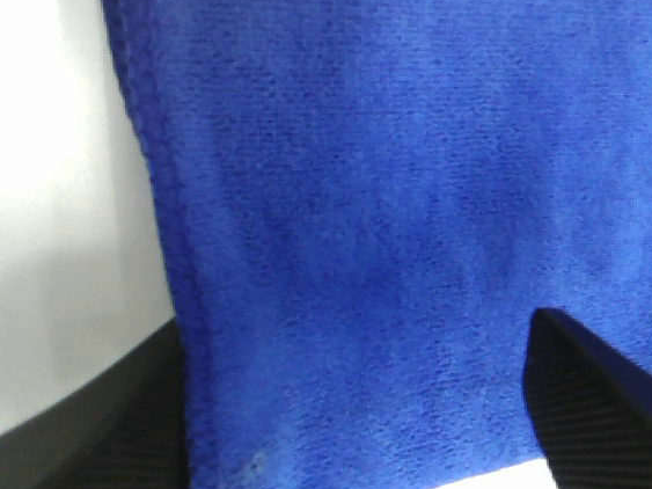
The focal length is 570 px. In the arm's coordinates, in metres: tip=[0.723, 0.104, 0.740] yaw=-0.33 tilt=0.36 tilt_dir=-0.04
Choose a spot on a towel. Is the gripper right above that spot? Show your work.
Towel: at (407, 180)
Going straight down, the gripper lands at: (363, 344)
Offset right in the image ≈ 0.011 m
Offset up in the image ≈ 0.035 m
Image right, in the arm's axes = (cos(yaw), sin(yaw)) = (cos(-0.33), sin(-0.33)) = (0.946, -0.324)
Image up, in the arm's axes = (-sin(yaw), cos(yaw)) = (0.324, 0.946)
Move = offset right × image right + offset up × image up = 0.011 × (0.946, -0.324) + 0.035 × (0.324, 0.946) = (0.022, 0.030) m
Goal = tip + move = (0.723, 0.104) + (0.022, 0.030) = (0.745, 0.134) m
Length of the move = √(0.022² + 0.030²) = 0.037 m
Lined up (within 0.02 m)? 0.037 ≥ 0.02, so no
